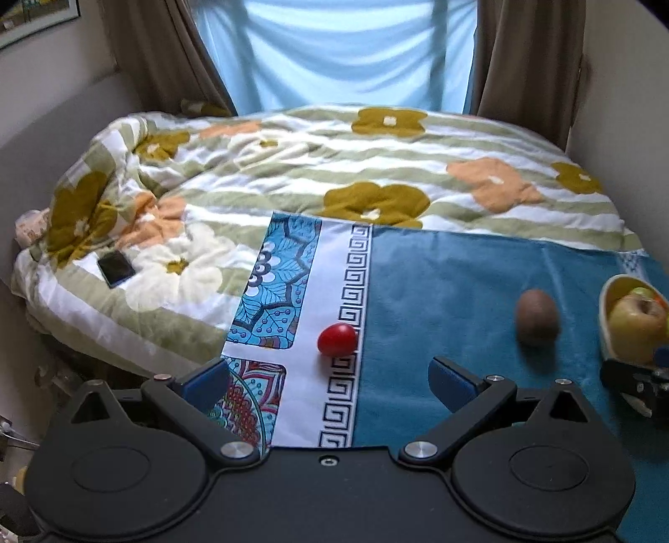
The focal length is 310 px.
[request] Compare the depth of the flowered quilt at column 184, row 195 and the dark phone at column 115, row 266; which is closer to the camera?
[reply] That's the dark phone.
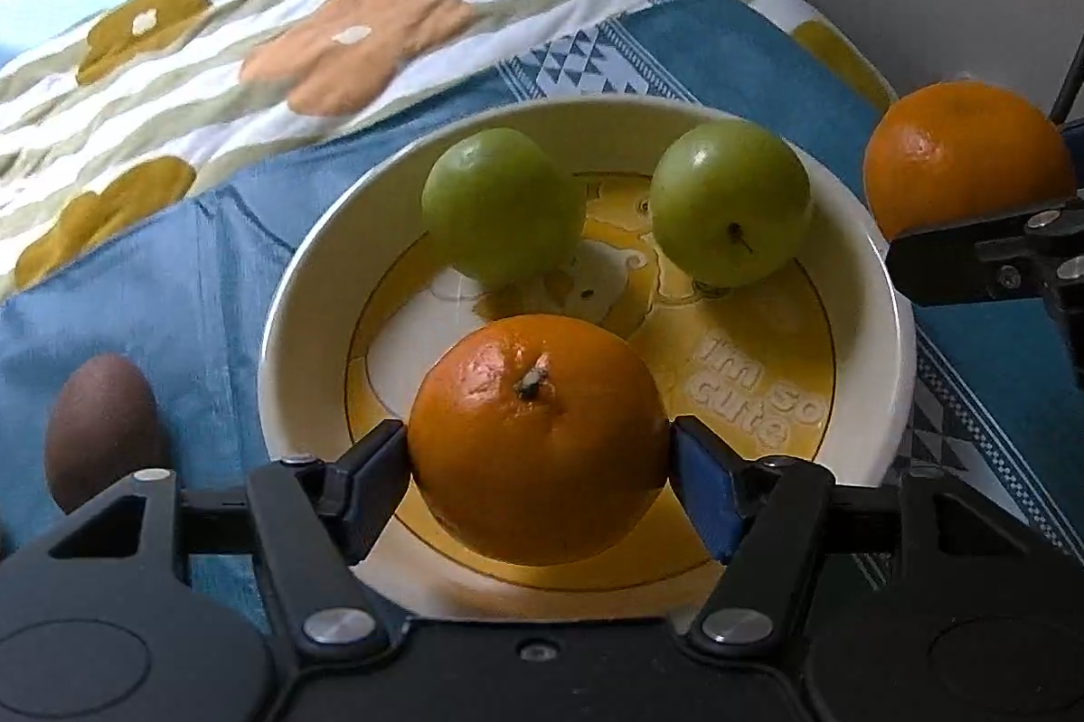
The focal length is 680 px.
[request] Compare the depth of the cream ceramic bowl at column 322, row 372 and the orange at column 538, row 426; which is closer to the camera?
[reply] That's the orange.
